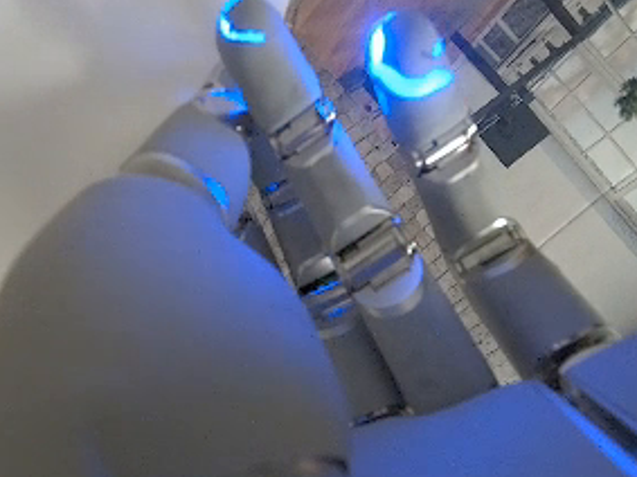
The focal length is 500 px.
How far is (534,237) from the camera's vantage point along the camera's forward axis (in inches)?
26.19

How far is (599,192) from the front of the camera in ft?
2.158

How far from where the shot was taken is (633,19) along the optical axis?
70.3 centimetres

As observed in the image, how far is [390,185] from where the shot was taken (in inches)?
26.71

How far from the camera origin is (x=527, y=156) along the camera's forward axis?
66.1cm
